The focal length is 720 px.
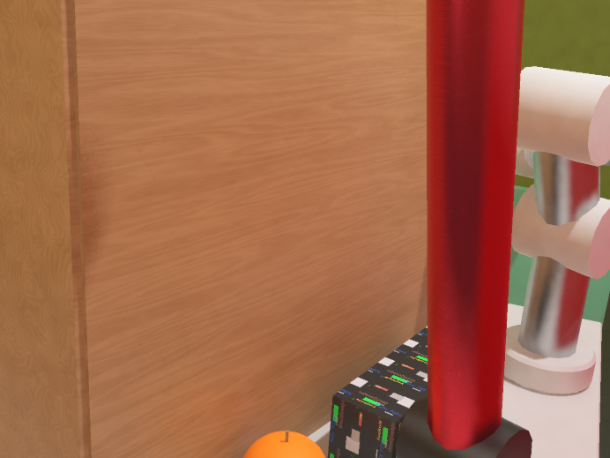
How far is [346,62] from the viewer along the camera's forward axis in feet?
1.971

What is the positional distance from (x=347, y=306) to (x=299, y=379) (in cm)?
8.7

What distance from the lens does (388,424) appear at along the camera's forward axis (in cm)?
62.2

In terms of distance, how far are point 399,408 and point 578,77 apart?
358 millimetres

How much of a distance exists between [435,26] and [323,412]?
44.5cm

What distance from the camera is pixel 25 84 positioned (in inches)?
16.89

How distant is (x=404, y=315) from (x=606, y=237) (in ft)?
0.760

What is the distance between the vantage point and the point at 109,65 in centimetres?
42.0

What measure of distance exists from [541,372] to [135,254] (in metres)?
0.518

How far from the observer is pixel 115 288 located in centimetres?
46.6

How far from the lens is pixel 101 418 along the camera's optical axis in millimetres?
486

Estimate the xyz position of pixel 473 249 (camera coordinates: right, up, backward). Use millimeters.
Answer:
(102, -12, -434)

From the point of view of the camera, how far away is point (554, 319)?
31.57 inches

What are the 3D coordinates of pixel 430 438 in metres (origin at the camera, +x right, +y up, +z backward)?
(0.091, -0.152, -0.524)

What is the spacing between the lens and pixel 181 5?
44.9 centimetres

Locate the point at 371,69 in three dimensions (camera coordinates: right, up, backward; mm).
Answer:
(59, 141, -632)

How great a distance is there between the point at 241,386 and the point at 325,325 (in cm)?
11.5

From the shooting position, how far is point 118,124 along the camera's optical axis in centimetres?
43.5
